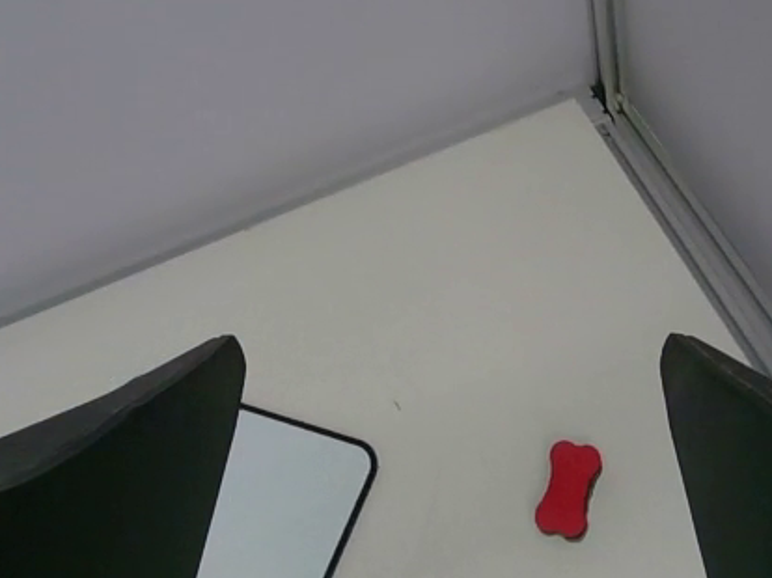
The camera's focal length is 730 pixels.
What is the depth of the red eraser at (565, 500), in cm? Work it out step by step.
True span ~ 6.8 cm
Endpoints: (557, 534), (579, 446)
Apparent span = sqrt((579 - 557)**2 + (534 - 446)**2) = 91 px
Distance from the camera = focal length * true span / apparent span = 730 * 6.8 / 91 = 54.5 cm
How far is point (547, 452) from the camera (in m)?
0.59
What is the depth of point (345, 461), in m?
0.63
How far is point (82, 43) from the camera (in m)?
0.65
